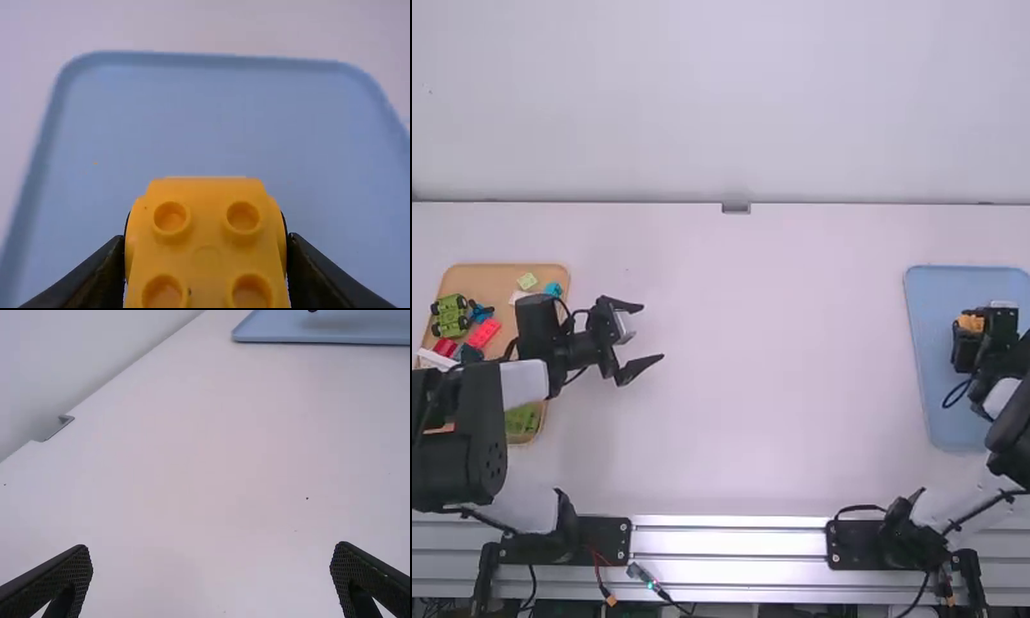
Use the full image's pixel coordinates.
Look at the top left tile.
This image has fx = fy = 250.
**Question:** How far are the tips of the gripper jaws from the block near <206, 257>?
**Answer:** 0.8 inches

